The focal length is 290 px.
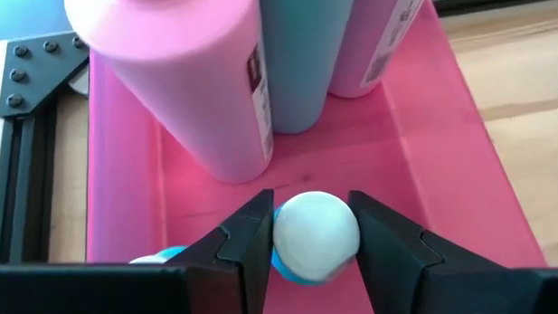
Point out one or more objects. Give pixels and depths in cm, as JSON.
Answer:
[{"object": "pink plastic tray", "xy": [427, 128], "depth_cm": 18.0}]

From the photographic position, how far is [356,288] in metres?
0.172

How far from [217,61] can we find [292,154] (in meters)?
0.128

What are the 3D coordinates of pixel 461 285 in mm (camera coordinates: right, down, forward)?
(30, 21, 47)

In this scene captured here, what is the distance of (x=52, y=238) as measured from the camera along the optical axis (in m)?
0.188

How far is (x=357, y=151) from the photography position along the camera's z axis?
200 mm

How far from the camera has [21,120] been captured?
0.194 m

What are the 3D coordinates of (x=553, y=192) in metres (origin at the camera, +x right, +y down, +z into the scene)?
(0.182, 0.023, 0.188)

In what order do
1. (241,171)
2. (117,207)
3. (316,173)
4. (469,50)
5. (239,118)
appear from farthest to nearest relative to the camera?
1. (469,50)
2. (316,173)
3. (241,171)
4. (117,207)
5. (239,118)

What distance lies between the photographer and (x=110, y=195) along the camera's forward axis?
0.462ft

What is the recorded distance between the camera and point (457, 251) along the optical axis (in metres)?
0.062

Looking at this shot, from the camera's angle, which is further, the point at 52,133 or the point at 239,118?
the point at 52,133

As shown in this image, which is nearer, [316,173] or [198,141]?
[198,141]

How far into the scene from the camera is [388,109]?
20.9 centimetres

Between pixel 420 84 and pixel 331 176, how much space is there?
7.9 cm

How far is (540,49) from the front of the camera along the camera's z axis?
0.732ft

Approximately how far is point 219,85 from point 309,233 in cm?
5.0

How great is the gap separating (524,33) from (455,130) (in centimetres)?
15.3
